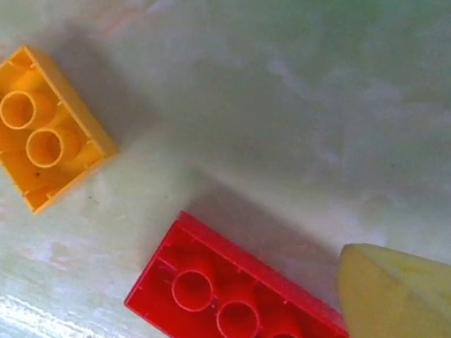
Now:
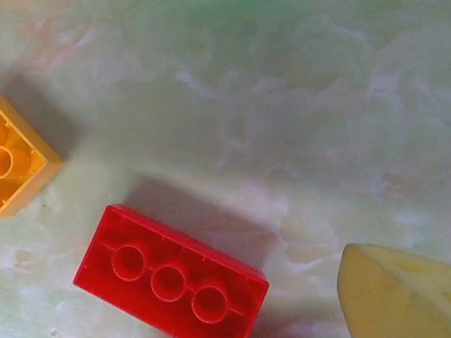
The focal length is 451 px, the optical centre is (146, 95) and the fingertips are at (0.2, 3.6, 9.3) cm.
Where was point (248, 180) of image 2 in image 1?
[340, 204]
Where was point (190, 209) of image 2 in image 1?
[264, 227]
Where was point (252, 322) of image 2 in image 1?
out of view
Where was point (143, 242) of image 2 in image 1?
[212, 269]
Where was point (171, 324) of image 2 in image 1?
out of view
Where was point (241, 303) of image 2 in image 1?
out of view
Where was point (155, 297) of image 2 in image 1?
[220, 334]
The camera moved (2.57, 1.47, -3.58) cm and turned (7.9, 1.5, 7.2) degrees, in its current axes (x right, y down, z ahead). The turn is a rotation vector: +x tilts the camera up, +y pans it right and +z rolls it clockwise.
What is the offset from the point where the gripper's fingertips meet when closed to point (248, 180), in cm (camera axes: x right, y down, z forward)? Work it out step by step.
Match in image 1: (340, 204)
Lens distortion: small
Corrected for the turn = (340, 204) rotated by (-7.9, -1.5, -7.2) degrees = (350, 245)
Shift in x = 350 − 248 = 102 px
Pixels from centre = 350 − 146 = 204 px
Depth = (focal length × move right − pixels from centre × move ahead) ÷ shift = (451 × 2.57 − 204 × (-3.58)) ÷ 102 = (1159.07 − (-730.32)) ÷ 102 = 1889.39 ÷ 102 = 18.5 cm
Right of the camera = (x − centre x) × depth ÷ focal length = (248 − 146) × 18.5 ÷ 451 = 4.2 cm
Down from the camera = (y − centre y) × depth ÷ focal length = (180 − 95) × 18.5 ÷ 451 = 3.5 cm
From the fingertips = (right, down, depth) − fingertips = (4.2, 3.5, 18.5) − (0.2, 3.6, 9.3) = (4.0, -0.1, 9.2) cm
Between the fingers? no
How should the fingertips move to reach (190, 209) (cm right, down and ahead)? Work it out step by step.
Match in image 1: (264, 227)
Lens distortion: small
Corrected for the turn = (264, 227) rotated by (-7.9, -1.5, -7.2) degrees = (277, 280)
Shift in x = 277 − 190 = 87 px
Pixels from centre = 277 − 146 = 131 px
Depth = (focal length × move right − pixels from centre × move ahead) ÷ shift = (451 × 2.57 − 131 × (-3.58)) ÷ 87 = (1159.07 − (-468.98)) ÷ 87 = 1628.05 ÷ 87 = 18.7 cm
Right of the camera = (x − centre x) × depth ÷ focal length = (190 − 146) × 18.7 ÷ 451 = 1.8 cm
Down from the camera = (y − centre y) × depth ÷ focal length = (209 − 95) × 18.7 ÷ 451 = 4.7 cm
From the fingertips = (right, down, depth) − fingertips = (1.8, 4.7, 18.7) − (0.2, 3.6, 9.3) = (1.6, 1.1, 9.4) cm
Between the fingers? no
